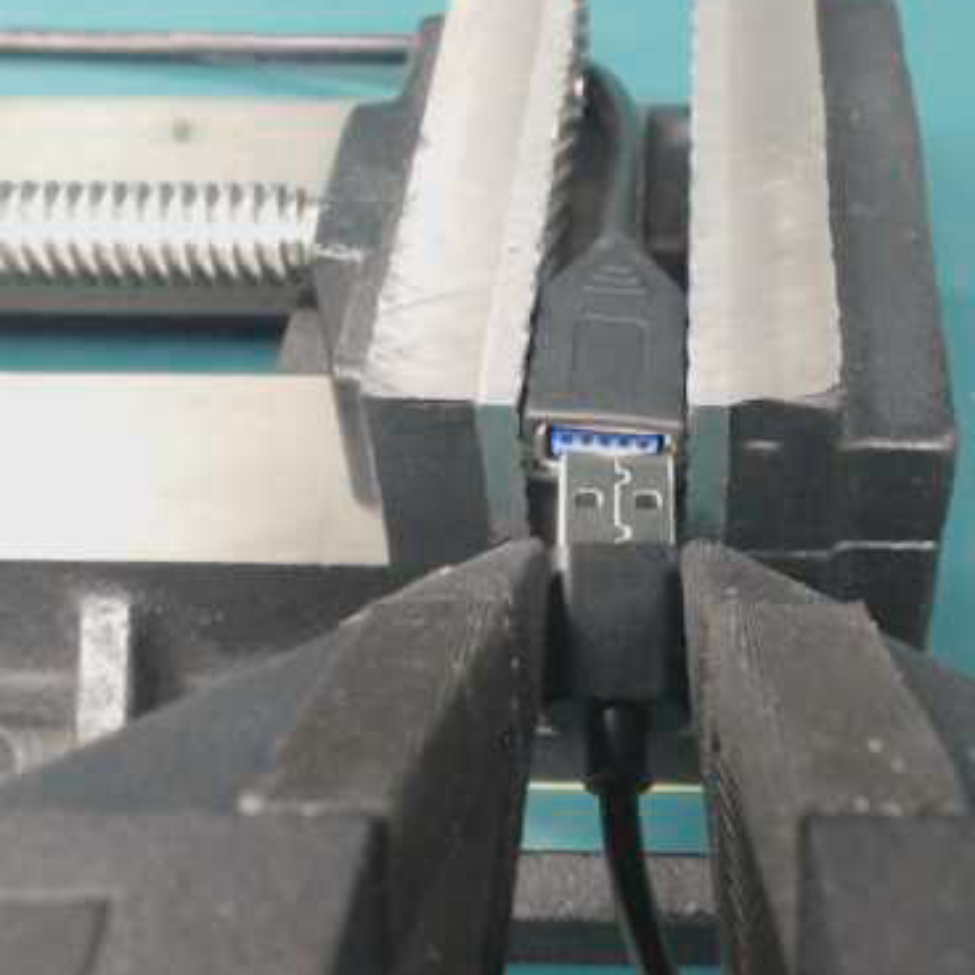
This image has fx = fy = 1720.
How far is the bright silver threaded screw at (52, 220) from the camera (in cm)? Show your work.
Actual size: about 1.4 cm
Endpoints: (52, 184), (52, 284)
Apparent size = 284 - 184 = 100 px
Depth = focal length * actual size / apparent size = 1720 * 1.4 / 100 = 24.1 cm
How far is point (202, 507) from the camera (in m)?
0.226
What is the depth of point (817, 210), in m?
0.220
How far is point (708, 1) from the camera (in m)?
0.261
